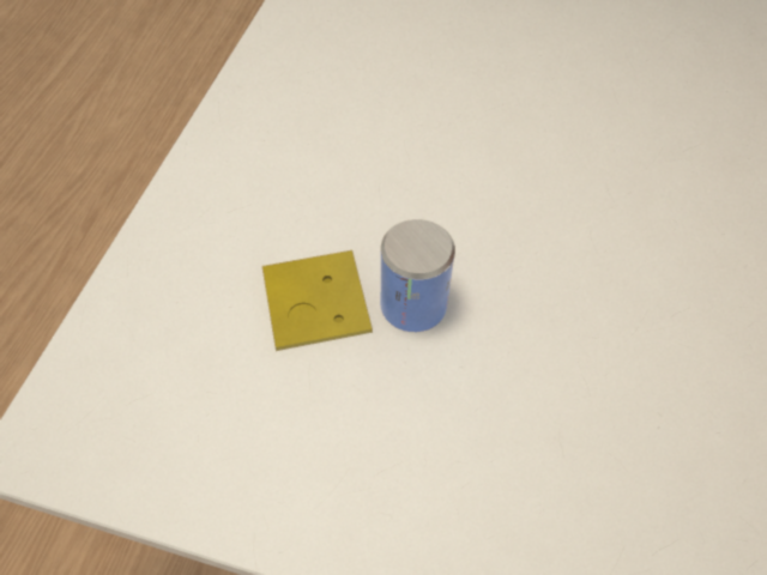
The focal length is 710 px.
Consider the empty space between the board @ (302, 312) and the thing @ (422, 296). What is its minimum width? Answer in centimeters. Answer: 1.4 centimetres
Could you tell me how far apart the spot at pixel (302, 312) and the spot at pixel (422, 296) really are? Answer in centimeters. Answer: 14.7 centimetres
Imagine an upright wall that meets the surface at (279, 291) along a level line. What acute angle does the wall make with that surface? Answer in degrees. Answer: 90°
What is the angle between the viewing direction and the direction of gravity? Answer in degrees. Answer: 34°
